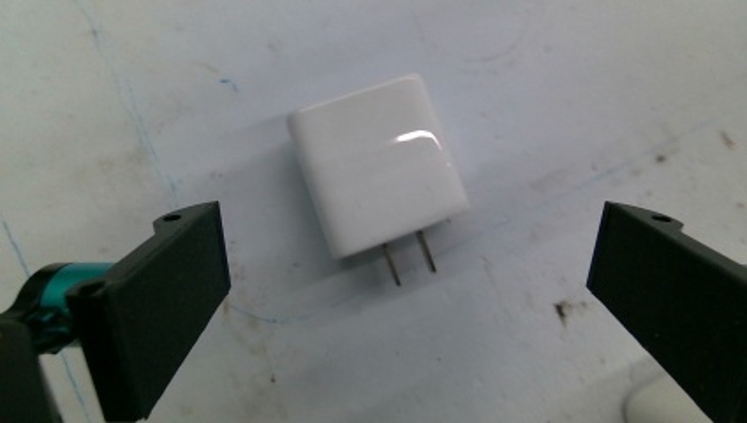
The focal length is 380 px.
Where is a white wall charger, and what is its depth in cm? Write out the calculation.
Location: (379, 177)
Edges: (316, 208), (451, 161)
Size in the image = sqrt((451 - 316)^2 + (208 - 161)^2) = 143 px
Real size ≈ 4.5 cm
Depth = focal length * real size / size in the image = 380 * 4.5 / 143 = 12.0 cm
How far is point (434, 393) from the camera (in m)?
0.14
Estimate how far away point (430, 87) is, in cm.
15.1
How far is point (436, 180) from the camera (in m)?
0.12
